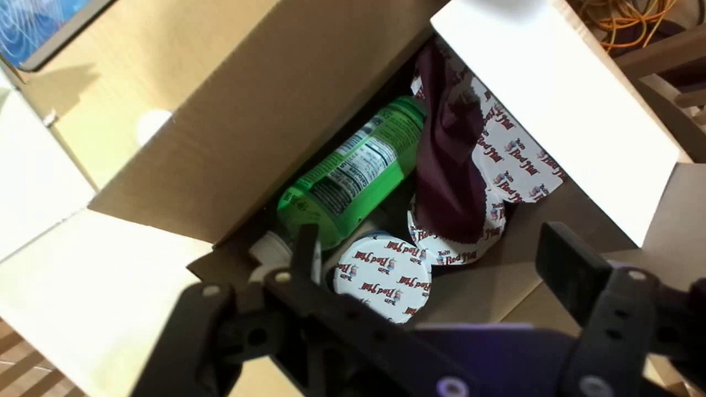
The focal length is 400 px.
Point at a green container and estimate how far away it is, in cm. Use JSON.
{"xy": [332, 197], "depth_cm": 32.4}
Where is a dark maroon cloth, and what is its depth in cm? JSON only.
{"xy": [449, 213], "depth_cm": 37.8}
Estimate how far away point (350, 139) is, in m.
0.355
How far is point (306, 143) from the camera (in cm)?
30.1
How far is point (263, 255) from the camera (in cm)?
34.1
